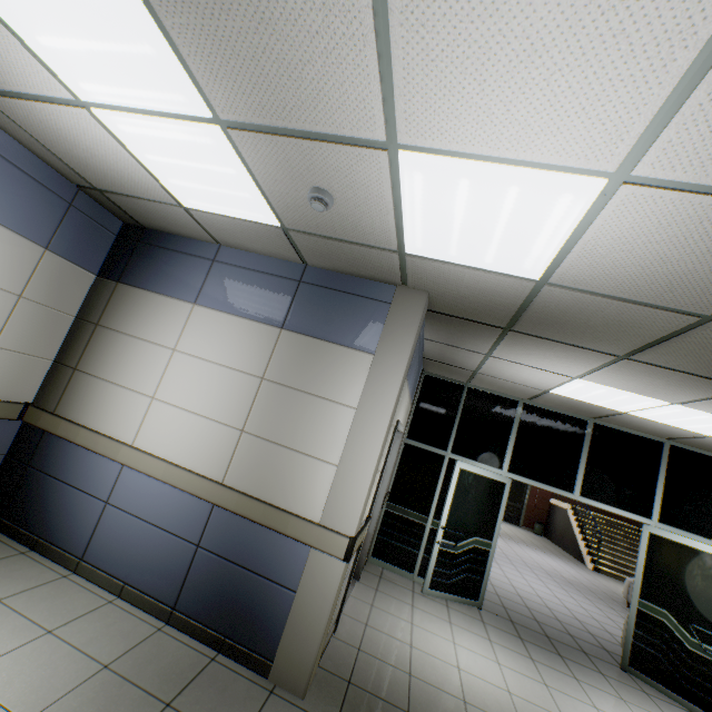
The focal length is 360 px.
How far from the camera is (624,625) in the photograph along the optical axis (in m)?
5.31

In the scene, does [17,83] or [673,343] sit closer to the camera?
[17,83]

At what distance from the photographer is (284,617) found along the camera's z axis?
2758mm

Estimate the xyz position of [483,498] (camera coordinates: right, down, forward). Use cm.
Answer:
(200, 225, 560)

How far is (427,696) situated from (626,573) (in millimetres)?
13037

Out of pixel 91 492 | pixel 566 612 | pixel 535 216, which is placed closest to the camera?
pixel 535 216

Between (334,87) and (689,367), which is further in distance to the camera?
(689,367)

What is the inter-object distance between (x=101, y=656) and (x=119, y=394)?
6.81ft

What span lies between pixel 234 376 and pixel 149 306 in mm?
1278

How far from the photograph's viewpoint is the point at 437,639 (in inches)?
160

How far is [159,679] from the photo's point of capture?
7.73 ft

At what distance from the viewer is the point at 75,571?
3.11 m

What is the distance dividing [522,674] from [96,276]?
642cm

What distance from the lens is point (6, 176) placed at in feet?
9.73

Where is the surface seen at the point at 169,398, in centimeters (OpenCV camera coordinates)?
(-178, 41, 339)

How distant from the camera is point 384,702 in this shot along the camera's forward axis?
9.26ft

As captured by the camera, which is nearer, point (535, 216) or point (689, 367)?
point (535, 216)

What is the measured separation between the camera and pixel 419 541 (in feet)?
18.9

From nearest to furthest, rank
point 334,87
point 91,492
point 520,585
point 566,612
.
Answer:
point 334,87 < point 91,492 < point 566,612 < point 520,585

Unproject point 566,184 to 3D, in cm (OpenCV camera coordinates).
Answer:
(96, -78, 162)

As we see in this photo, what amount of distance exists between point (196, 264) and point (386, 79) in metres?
2.92

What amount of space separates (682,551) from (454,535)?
10.0 feet

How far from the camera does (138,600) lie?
9.71 feet
